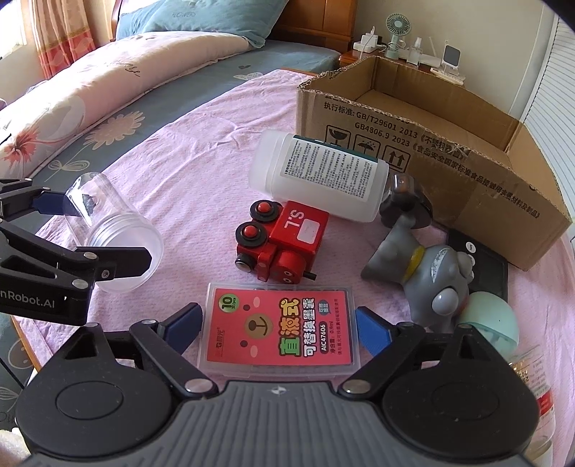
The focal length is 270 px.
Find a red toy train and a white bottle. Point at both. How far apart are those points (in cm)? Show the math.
Red toy train: at (278, 244), depth ≈ 15.7 cm
White bottle: at (336, 180), depth ≈ 15.1 cm
Gap across the image ≈ 5.0 cm
Depth gap = 15.7 - 15.1 = 0.6 cm
Distance = sqrt(gap across the image^2 + depth gap^2) = sqrt(5.0^2 + 0.6^2) = 5.0 cm
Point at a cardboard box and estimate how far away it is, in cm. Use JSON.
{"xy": [488, 180], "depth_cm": 14.4}
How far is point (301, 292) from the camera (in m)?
0.146
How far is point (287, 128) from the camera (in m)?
0.285
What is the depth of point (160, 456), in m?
0.033
